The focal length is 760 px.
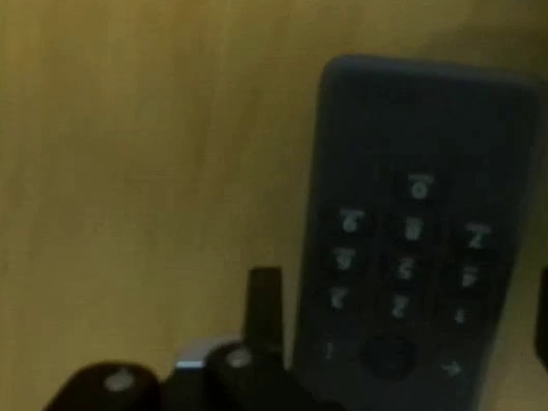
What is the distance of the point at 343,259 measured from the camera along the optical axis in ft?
0.55

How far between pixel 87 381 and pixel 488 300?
93mm

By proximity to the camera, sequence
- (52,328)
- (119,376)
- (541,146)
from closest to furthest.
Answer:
(119,376)
(541,146)
(52,328)

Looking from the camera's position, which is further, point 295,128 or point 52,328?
point 52,328

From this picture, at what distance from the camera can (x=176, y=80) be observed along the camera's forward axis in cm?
18.3

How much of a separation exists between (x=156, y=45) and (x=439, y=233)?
0.08m

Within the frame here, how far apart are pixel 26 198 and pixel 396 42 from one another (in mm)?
103

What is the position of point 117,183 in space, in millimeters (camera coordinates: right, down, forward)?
(-40, -6, 195)

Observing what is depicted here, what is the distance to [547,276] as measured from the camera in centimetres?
16.1

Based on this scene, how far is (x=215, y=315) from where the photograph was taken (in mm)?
203

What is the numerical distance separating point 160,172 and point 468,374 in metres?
0.09

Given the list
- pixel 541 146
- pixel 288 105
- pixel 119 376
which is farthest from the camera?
pixel 288 105

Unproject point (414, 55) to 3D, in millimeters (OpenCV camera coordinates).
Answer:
(32, -34, 173)

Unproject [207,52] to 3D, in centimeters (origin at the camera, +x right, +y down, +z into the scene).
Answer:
(-1.6, -3.6, 18.0)

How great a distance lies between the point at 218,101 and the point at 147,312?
62 millimetres

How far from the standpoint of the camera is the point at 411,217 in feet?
0.54

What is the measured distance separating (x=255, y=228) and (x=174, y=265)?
0.081 ft

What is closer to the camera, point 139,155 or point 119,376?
point 119,376

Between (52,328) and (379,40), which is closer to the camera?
(379,40)

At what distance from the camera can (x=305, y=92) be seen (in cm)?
18.0

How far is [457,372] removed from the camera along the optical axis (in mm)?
174

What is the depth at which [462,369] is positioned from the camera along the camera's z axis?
0.17 metres

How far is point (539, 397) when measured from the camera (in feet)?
0.65
